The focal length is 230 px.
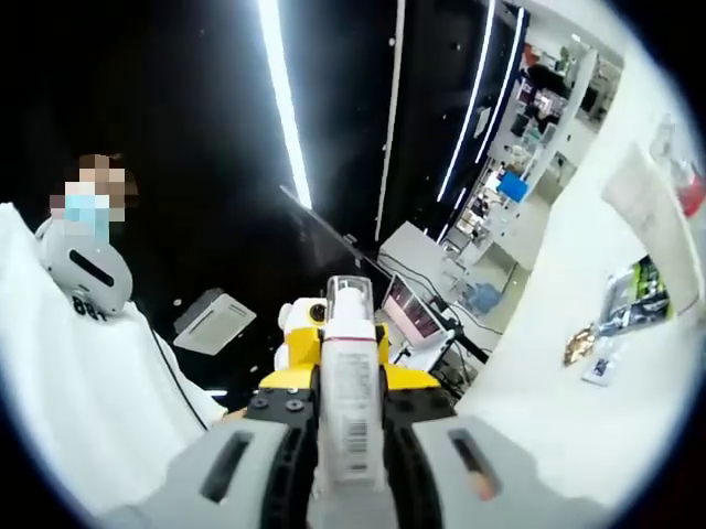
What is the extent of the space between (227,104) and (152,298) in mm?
1918

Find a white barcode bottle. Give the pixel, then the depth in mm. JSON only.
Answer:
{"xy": [351, 386], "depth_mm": 92}

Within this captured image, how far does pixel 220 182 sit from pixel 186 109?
743mm

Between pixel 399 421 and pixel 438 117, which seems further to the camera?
pixel 438 117

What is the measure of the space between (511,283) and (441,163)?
295.0 centimetres

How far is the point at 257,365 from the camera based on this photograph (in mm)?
4340

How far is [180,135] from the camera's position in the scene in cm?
113.6

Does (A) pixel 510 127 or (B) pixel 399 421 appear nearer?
(B) pixel 399 421

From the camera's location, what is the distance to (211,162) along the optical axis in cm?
149.1

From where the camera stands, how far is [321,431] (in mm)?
80

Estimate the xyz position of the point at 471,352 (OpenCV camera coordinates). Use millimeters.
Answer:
(433, 319, 708)

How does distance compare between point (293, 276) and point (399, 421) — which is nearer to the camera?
point (399, 421)

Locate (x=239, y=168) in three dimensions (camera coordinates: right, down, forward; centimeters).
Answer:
(-96.6, -83.3, 173.2)

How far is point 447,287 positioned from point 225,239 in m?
3.878

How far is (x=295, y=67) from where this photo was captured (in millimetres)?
1371

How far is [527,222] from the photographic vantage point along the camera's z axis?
205.8 cm

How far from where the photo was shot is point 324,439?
3.05 inches

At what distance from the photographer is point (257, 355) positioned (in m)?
4.081
